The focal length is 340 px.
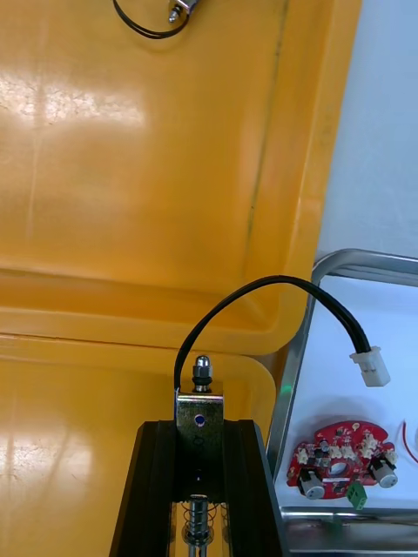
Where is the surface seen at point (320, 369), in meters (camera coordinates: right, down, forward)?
(0.098, 0.081, 0.279)

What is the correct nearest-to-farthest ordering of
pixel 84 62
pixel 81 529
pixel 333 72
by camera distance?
pixel 333 72
pixel 84 62
pixel 81 529

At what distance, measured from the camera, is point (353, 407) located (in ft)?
0.949

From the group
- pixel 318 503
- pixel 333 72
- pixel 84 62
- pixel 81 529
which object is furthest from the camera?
pixel 318 503

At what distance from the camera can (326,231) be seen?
26.2cm

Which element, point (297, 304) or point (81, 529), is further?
point (81, 529)

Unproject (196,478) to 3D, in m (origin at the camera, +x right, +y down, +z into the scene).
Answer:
(-0.001, 0.057, 0.093)

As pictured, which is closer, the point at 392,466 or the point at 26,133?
the point at 26,133

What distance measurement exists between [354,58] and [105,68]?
176 millimetres

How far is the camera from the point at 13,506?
0.261 m

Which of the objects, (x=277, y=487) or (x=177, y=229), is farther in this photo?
(x=277, y=487)

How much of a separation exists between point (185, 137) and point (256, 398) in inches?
6.94

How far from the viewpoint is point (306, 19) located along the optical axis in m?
0.201

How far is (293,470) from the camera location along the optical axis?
0.285 m

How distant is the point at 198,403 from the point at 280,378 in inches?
6.43

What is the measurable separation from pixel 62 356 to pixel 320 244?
19.7 cm

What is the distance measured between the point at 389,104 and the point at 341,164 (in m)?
0.056

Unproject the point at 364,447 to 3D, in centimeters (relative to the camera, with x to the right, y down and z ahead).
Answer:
(13.5, 14.7, 28.0)

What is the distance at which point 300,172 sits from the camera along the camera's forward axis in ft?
0.611

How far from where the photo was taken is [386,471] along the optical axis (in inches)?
11.02

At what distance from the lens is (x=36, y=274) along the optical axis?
235mm

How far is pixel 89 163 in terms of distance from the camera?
0.229 meters

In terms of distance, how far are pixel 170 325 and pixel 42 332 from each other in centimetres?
6.8
